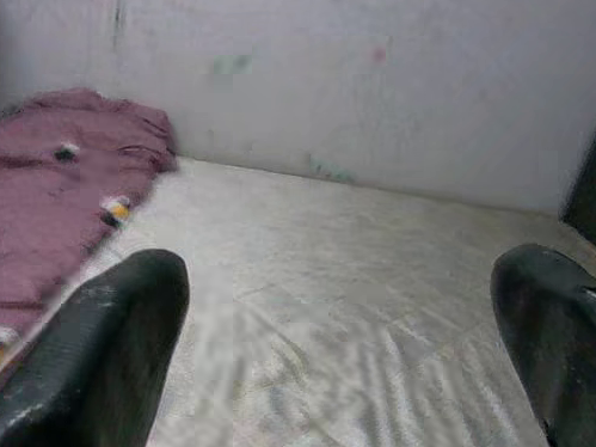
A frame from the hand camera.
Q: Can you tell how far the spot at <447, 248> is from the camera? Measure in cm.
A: About 119.8 centimeters.
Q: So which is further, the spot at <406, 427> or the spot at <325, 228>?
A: The spot at <325, 228>.
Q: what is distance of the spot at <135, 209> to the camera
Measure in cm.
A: About 110.4 centimeters.
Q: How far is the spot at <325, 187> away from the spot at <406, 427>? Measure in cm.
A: About 90.9 centimeters.
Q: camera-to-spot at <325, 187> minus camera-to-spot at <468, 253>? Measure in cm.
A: About 27.7 centimeters.
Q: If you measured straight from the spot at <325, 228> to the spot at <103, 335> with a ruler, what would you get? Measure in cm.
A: About 111.5 centimeters.
